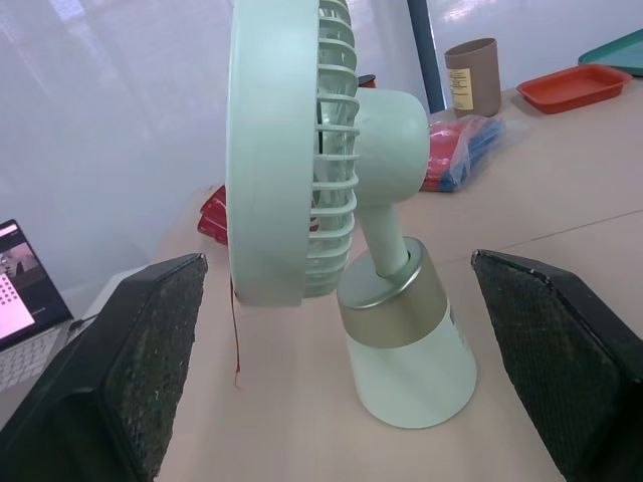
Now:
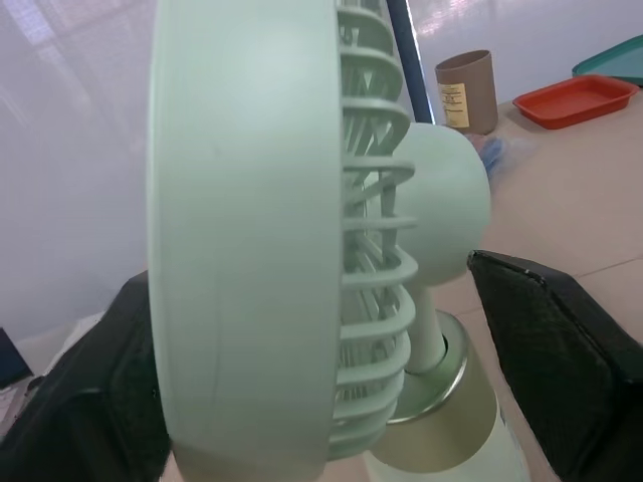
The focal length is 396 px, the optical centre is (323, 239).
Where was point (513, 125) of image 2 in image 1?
[516, 109]
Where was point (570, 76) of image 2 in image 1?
[575, 65]
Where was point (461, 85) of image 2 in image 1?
[467, 70]
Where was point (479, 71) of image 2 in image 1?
[484, 58]
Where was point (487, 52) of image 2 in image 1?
[493, 40]
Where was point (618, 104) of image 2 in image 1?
[612, 92]
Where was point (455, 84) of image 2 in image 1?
[461, 69]
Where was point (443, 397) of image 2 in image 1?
[403, 288]
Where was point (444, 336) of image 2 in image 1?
[408, 251]
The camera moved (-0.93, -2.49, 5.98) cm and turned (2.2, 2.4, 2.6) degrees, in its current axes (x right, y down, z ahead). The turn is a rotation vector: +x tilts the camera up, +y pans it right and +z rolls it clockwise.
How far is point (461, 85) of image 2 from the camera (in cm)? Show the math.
Match in image 1: (467, 70)
Lens distortion: small
Without the rotation = (467, 70) rotated by (-2.2, -2.4, -2.6) degrees = (439, 84)
Disparity in x = 439 − 461 = -22 px
Pixels from centre = 439 − 323 = 116 px
Depth = (focal length × move right − pixels from centre × move ahead) ÷ disparity = (396 × (-0.93) − 116 × 5.98) ÷ (-22) = (-368.28 − 693.68) ÷ (-22) = -1061.96 ÷ (-22) = 48.3 cm
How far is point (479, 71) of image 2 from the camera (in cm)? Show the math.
Match in image 1: (484, 58)
Lens distortion: small
Without the rotation = (484, 58) rotated by (-2.2, -2.4, -2.6) degrees = (455, 72)
Disparity in x = 455 − 479 = -24 px
Pixels from centre = 455 − 323 = 132 px
Depth = (focal length × move right − pixels from centre × move ahead) ÷ disparity = (396 × (-0.93) − 132 × 5.98) ÷ (-24) = (-368.28 − 789.36) ÷ (-24) = -1157.64 ÷ (-24) = 48.2 cm
